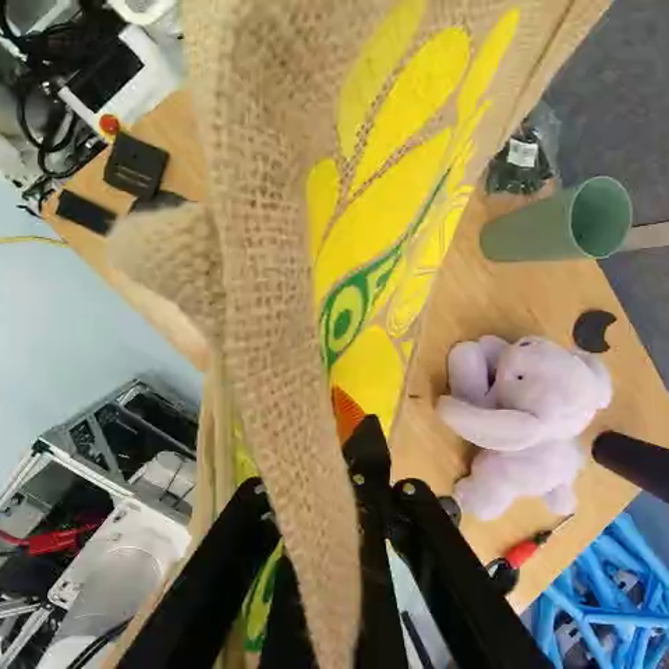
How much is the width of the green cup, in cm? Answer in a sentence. My estimate is 7.6 centimetres.
